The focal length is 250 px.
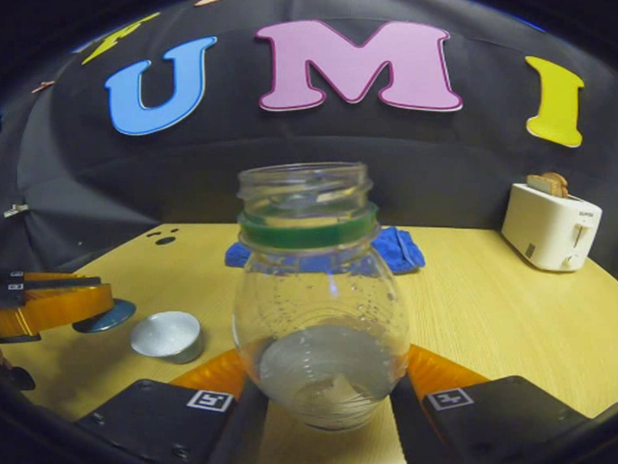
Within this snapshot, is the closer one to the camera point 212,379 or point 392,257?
point 212,379

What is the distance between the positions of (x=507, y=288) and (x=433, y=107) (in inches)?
14.50

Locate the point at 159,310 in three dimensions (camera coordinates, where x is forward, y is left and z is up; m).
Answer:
(0.268, 0.207, -0.112)

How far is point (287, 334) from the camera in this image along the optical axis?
2.88 inches

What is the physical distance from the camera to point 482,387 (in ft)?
0.18

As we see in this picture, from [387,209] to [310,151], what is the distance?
207 mm

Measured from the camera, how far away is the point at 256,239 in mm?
74

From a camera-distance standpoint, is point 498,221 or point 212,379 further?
point 498,221

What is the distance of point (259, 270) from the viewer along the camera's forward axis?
0.08 metres

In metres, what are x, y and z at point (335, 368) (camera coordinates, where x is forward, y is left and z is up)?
(0.071, -0.008, -0.053)

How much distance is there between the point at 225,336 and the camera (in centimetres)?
22.9

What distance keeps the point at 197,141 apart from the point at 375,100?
36.5cm

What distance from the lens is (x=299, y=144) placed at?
0.44 meters

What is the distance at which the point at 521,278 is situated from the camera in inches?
10.73

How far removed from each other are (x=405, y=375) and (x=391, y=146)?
0.43 metres

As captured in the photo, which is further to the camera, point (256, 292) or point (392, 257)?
point (392, 257)

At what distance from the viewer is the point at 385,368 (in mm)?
74
